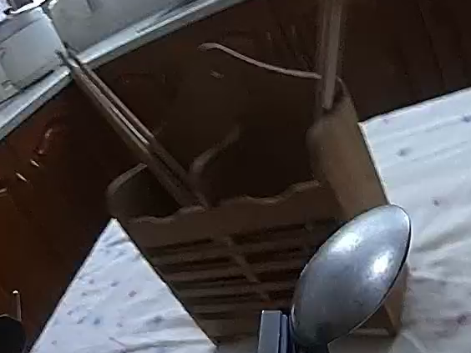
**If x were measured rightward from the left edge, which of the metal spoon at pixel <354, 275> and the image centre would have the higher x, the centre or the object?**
the object

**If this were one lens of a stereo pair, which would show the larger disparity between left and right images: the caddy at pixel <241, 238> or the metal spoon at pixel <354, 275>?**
the metal spoon

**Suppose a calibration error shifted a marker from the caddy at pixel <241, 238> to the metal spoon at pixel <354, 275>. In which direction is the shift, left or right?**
right

